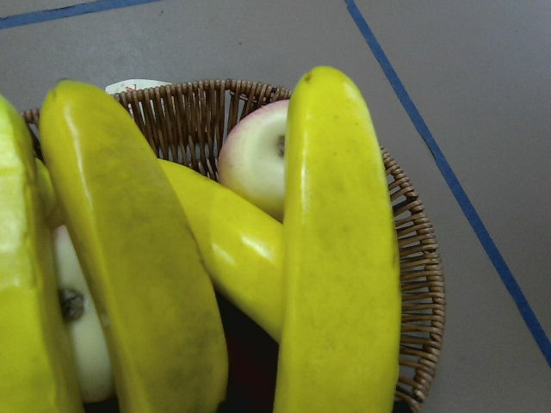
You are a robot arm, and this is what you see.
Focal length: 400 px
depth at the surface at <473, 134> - 13 inches.
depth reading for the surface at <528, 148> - 13 inches.
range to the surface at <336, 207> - 5 inches.
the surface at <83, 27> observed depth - 11 inches.
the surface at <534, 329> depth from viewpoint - 11 inches.
